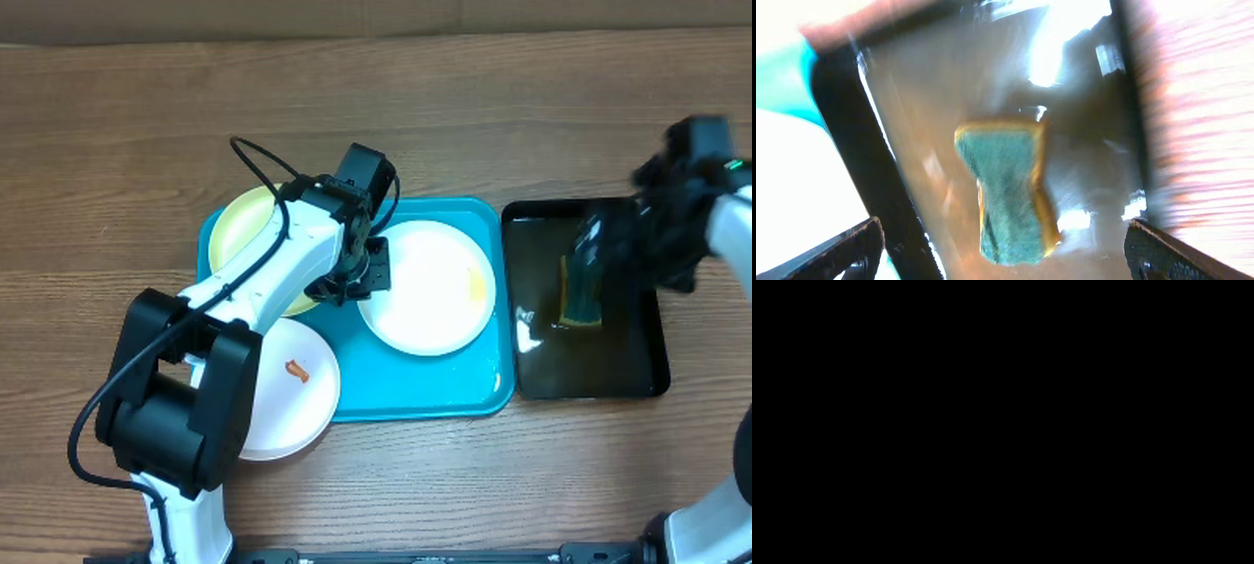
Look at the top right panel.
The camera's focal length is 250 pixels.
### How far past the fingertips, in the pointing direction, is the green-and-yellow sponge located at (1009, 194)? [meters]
0.056 meters

